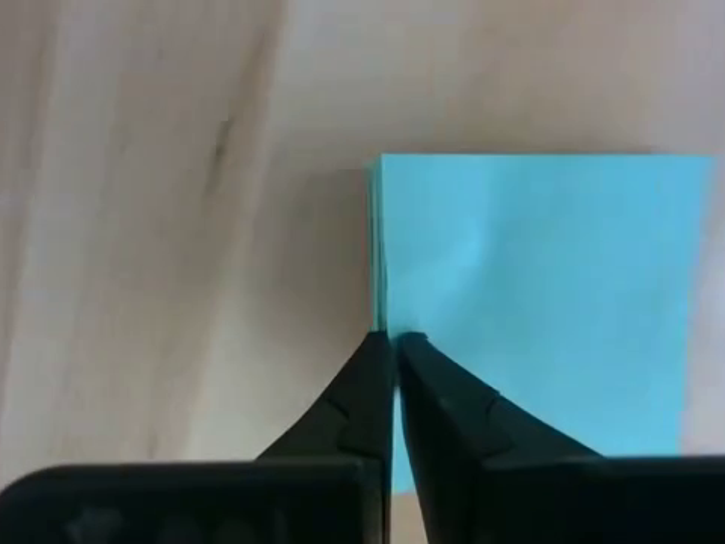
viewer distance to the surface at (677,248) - 13 centimeters.
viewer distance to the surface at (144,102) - 11 centimeters.
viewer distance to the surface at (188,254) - 11 centimeters.
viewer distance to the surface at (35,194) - 11 centimeters.
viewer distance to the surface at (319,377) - 13 centimeters.
